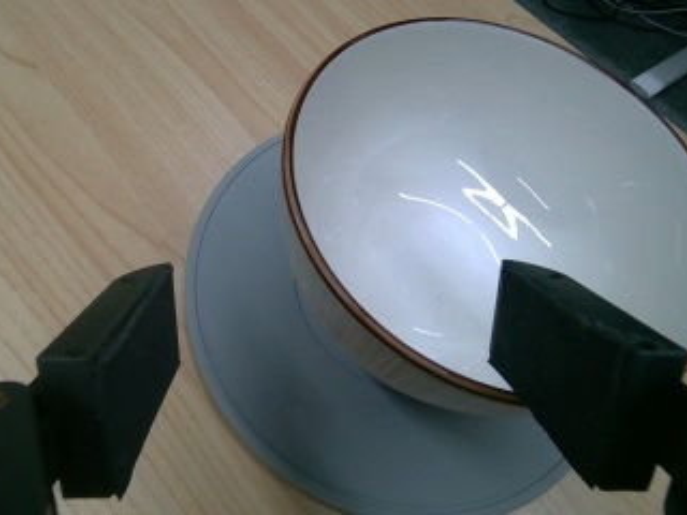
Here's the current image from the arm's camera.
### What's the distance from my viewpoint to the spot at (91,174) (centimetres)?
17.3 centimetres.

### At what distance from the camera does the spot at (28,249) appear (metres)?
0.154 metres.

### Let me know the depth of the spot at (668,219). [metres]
0.141 metres.

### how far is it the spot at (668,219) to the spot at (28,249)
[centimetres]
20.3 centimetres.

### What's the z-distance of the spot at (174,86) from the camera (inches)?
7.9 inches.

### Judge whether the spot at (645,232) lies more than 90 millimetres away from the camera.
Yep.

